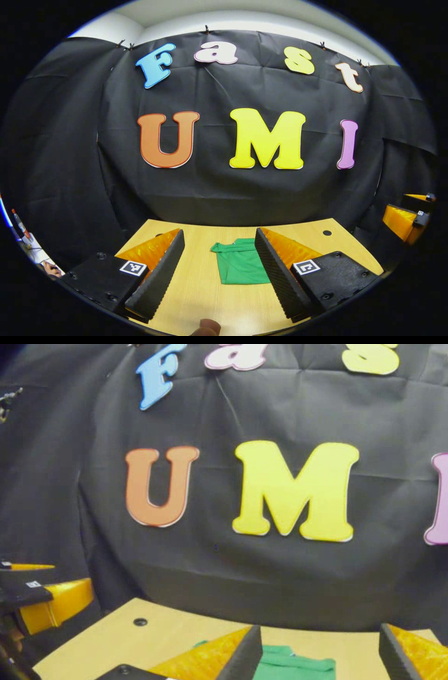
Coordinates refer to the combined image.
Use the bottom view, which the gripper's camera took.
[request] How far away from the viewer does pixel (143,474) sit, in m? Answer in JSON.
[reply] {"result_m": 0.876}
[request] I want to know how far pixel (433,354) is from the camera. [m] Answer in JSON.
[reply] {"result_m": 0.573}
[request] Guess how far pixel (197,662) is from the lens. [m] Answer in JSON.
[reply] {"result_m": 0.099}
